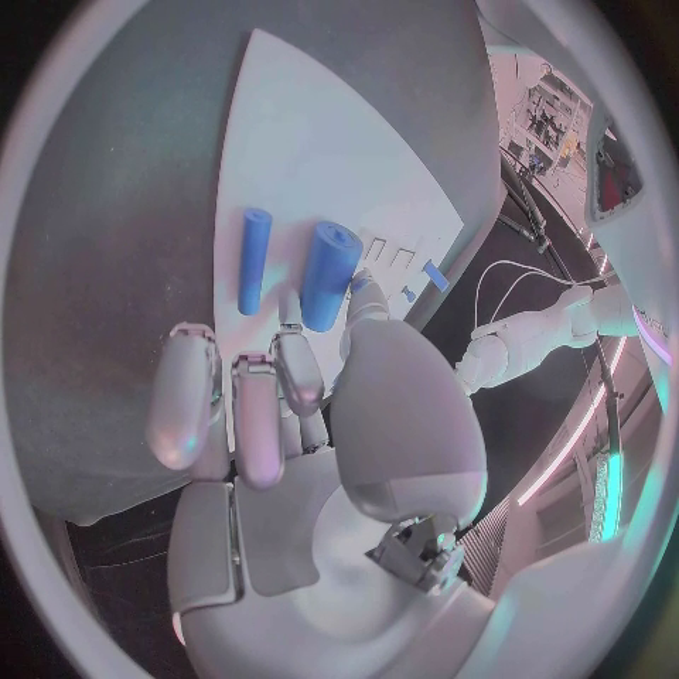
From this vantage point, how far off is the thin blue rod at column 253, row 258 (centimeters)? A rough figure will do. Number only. 9
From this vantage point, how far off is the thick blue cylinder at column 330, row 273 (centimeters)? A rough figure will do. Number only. 11
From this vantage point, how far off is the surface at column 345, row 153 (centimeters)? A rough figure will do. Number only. 9
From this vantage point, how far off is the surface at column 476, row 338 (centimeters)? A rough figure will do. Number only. 35
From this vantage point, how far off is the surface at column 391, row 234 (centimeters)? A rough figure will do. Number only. 17
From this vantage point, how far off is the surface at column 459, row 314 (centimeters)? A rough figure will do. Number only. 66
